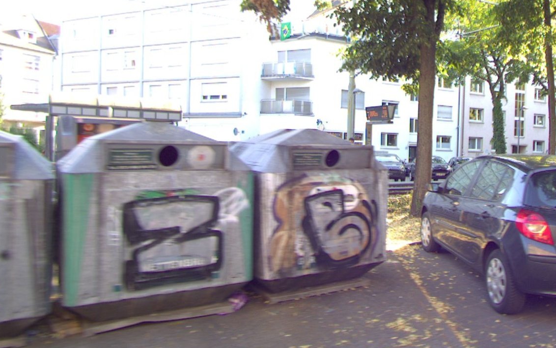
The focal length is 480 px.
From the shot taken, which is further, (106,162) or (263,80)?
(263,80)

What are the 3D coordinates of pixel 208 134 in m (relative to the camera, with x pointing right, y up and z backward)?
(-5.39, 3.05, -39.40)

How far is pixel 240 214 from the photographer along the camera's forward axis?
4.37 metres

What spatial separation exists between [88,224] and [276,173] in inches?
62.3

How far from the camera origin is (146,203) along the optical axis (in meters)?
4.03

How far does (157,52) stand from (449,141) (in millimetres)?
27424

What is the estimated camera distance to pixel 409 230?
868cm

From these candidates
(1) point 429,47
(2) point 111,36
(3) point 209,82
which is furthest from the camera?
(2) point 111,36

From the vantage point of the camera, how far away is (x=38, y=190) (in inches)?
146

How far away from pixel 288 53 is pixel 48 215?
3682cm

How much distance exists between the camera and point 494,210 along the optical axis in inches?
181

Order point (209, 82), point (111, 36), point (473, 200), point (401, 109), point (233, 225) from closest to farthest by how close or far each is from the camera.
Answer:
point (233, 225) < point (473, 200) < point (209, 82) < point (401, 109) < point (111, 36)

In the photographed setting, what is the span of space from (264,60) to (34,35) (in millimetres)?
38170

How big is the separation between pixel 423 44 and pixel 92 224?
7.08 metres

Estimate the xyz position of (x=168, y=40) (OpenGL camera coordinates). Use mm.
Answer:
(-8970, 10636, -41353)

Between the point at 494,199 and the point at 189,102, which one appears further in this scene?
the point at 189,102

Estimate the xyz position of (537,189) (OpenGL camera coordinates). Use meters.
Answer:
(2.37, -0.14, -4.17)

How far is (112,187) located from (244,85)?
34743 millimetres

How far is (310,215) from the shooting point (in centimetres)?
474

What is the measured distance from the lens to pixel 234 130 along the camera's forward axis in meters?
37.5

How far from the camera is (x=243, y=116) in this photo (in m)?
38.1

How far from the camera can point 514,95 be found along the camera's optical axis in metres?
50.0

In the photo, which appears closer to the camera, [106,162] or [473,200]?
[106,162]
